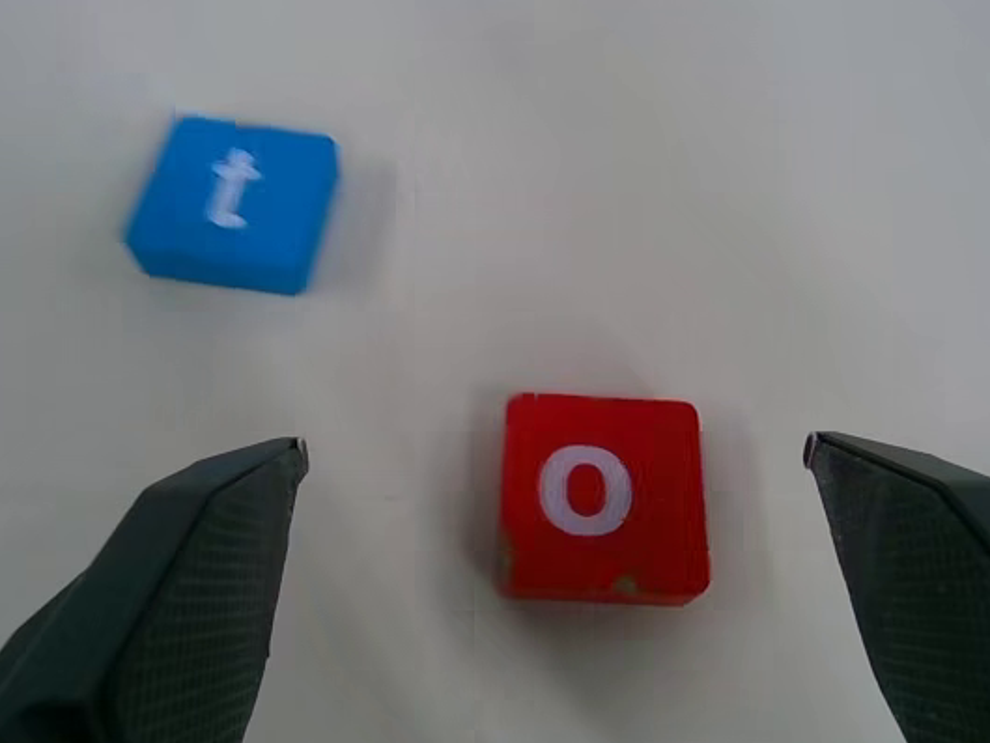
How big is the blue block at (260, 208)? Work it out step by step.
Actual size ≈ 3.4 cm
Endpoints: (144, 191), (325, 218)
Apparent size = √((325 - 144)² + (218 - 191)²) = 183 px
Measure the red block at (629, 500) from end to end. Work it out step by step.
Actual size ≈ 3.1 cm
Endpoints: (503, 494), (703, 504)
Apparent size = √((703 - 503)² + (504 - 494)²) = 200 px
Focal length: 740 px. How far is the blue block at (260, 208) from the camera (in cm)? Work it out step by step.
Distance from the camera = focal length · actual size / apparent size = 740 · 3.4 / 183 = 13.7 cm
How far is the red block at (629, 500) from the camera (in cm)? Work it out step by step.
Distance from the camera = focal length · actual size / apparent size = 740 · 3.1 / 200 = 11.5 cm
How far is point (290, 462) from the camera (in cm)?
9.7
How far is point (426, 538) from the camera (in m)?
0.123
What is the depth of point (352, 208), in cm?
15.4
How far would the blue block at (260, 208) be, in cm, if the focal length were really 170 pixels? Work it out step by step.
Distance from the camera = focal length · actual size / apparent size = 170 · 3.4 / 183 = 3.2 cm
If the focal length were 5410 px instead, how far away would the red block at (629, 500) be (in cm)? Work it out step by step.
Distance from the camera = focal length · actual size / apparent size = 5410 · 3.1 / 200 = 83.9 cm
